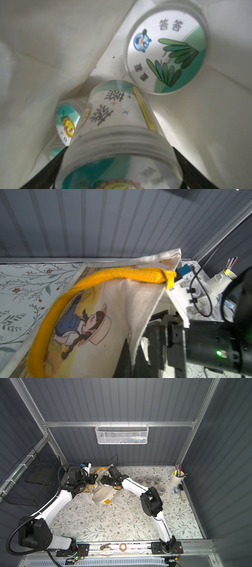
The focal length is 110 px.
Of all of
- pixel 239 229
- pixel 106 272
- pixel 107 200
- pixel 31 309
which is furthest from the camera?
pixel 239 229

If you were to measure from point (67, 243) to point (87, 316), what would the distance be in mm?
351

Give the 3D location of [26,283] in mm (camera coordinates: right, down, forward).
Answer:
(-289, -1, 325)

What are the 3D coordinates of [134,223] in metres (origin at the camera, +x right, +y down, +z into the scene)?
(0.034, -0.215, 0.403)

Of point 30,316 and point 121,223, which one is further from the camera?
point 121,223

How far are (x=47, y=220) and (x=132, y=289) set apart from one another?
1.180ft

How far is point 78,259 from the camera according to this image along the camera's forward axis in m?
0.431

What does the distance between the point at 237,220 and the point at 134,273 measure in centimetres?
78.2

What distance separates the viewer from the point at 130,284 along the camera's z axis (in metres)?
0.116

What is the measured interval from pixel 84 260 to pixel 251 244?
0.814 m

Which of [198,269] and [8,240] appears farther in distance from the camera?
[198,269]

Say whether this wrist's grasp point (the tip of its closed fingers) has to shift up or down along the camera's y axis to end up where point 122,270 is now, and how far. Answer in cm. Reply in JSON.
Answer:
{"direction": "up", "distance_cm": 6.5}

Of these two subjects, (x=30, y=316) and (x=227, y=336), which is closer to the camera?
(x=227, y=336)

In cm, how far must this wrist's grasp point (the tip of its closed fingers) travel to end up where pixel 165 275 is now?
6.7

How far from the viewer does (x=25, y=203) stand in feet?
0.908

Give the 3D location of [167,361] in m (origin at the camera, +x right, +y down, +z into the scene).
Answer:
(0.054, 0.095, 0.136)

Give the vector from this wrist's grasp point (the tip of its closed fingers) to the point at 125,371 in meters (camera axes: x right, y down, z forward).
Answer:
(-0.005, -0.002, -0.033)

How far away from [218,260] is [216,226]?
0.194m

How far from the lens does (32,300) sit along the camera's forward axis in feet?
1.001

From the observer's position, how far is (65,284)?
1.169ft

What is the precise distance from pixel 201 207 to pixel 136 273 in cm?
52.6

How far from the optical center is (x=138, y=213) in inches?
14.79

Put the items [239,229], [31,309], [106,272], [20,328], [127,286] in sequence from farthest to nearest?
[239,229], [31,309], [20,328], [106,272], [127,286]

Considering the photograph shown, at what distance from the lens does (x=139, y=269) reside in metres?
0.118

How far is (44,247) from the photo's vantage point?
14.91 inches

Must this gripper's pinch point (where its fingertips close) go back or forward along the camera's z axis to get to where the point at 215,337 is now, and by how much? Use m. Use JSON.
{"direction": "forward", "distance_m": 0.027}

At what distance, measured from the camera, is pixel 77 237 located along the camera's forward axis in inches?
15.18
